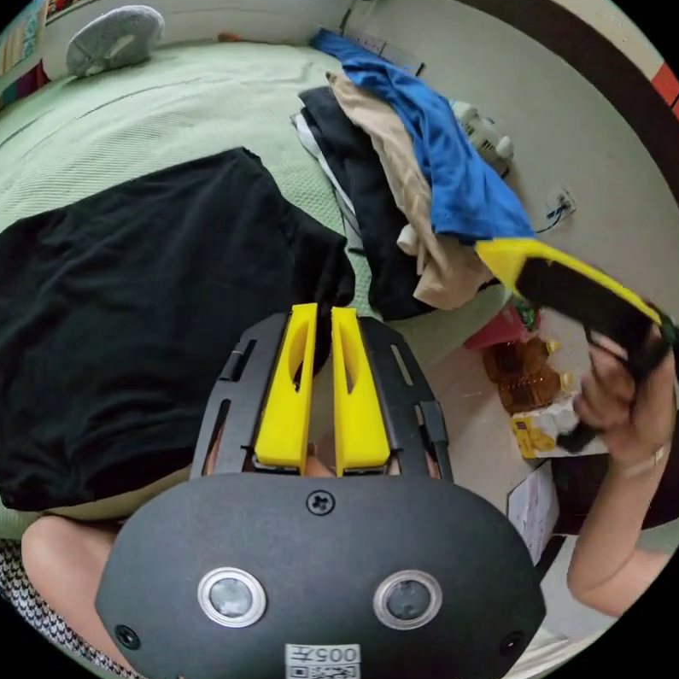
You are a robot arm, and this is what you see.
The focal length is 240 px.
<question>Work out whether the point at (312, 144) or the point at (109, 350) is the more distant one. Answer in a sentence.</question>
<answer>For the point at (312, 144) versus the point at (109, 350), the deeper object is the point at (312, 144).</answer>
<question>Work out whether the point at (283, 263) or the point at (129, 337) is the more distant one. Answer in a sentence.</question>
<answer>For the point at (283, 263) versus the point at (129, 337), the deeper object is the point at (283, 263).</answer>
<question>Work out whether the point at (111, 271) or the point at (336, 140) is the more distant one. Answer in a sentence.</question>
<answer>For the point at (111, 271) versus the point at (336, 140), the deeper object is the point at (336, 140).</answer>
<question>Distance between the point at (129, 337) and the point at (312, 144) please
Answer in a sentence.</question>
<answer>A string stretched from the point at (129, 337) to the point at (312, 144) would measure 37.5 centimetres.</answer>
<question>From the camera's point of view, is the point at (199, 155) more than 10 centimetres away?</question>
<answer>Yes</answer>
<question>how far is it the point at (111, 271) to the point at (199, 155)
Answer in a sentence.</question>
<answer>The Euclidean distance from the point at (111, 271) to the point at (199, 155) measures 22.5 centimetres.</answer>
